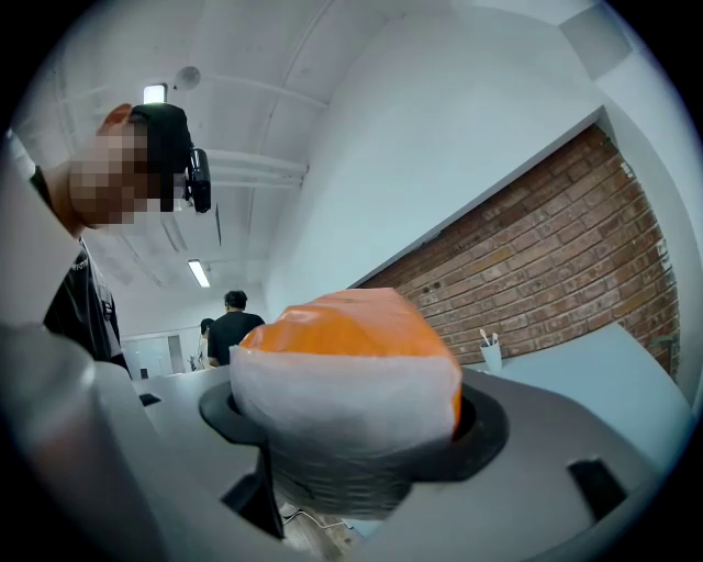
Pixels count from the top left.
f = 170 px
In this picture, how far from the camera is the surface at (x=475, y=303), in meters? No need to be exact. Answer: 0.66 meters
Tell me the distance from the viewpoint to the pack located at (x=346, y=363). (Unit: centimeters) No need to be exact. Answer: 6 centimeters
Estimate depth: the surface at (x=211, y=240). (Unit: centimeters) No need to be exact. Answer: 245 centimeters
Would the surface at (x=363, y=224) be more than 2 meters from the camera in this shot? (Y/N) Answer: N
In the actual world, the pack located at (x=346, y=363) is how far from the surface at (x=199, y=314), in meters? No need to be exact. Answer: 5.24 meters
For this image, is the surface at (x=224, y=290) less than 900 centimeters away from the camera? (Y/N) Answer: Y
